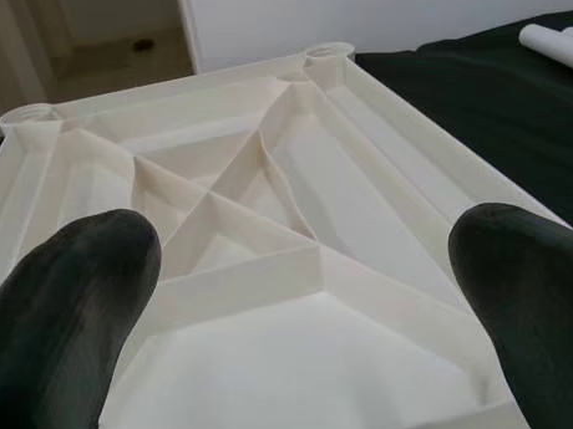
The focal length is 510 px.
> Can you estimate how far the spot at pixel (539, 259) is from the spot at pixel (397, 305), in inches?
roughly 6.2 inches
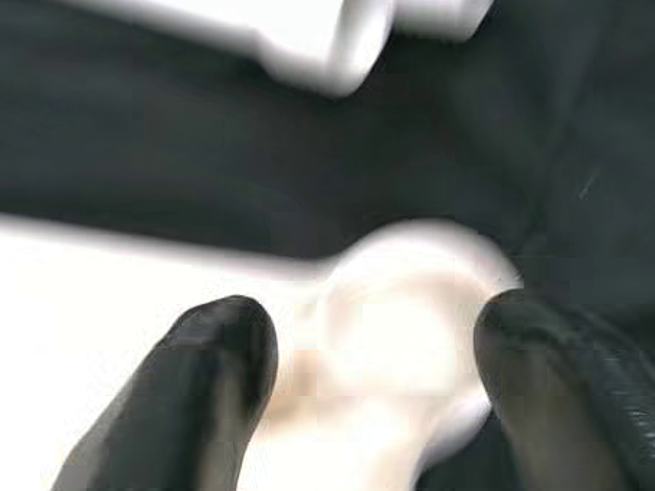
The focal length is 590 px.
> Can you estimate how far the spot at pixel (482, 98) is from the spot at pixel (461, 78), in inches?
roughly 0.5 inches
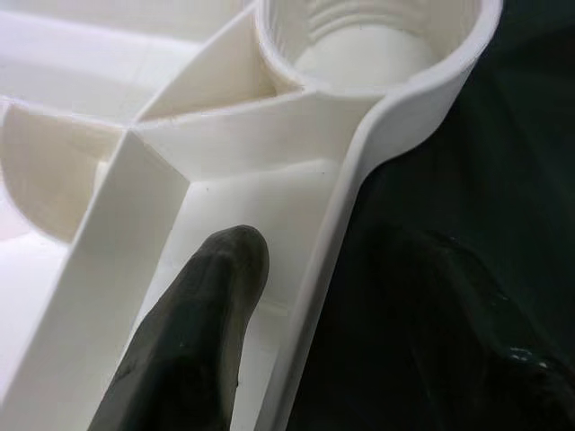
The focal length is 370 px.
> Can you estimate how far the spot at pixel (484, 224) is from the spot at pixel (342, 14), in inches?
roughly 3.5 inches
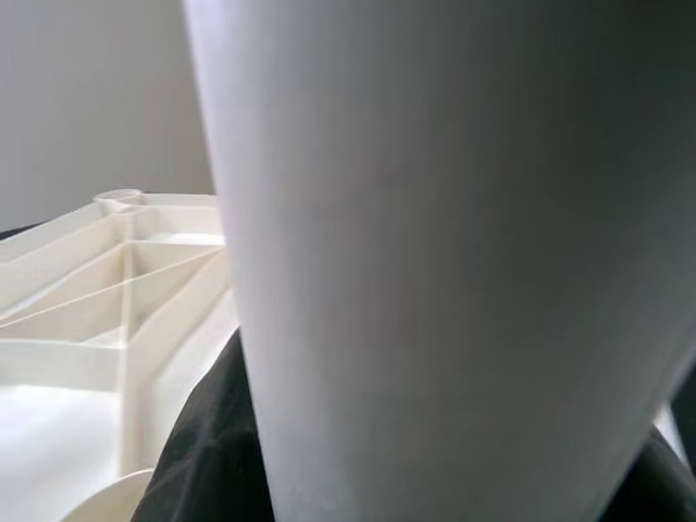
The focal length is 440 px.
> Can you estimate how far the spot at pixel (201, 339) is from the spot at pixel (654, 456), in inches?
roughly 9.4 inches
